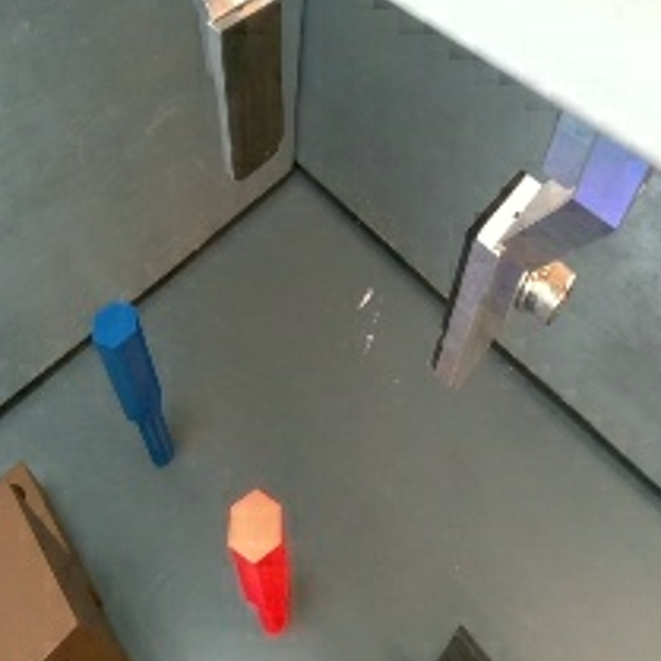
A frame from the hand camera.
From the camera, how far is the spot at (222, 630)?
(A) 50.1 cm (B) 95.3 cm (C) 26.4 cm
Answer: C
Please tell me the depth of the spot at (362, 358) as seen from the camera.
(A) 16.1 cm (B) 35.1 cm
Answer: B
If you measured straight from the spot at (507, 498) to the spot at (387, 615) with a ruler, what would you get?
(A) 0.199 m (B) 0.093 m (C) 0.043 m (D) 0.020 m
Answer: B
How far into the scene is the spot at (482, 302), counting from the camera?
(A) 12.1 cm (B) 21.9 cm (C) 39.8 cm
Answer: A
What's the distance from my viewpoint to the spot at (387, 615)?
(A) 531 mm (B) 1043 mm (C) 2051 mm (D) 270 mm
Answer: D
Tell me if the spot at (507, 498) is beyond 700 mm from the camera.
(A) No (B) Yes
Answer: A
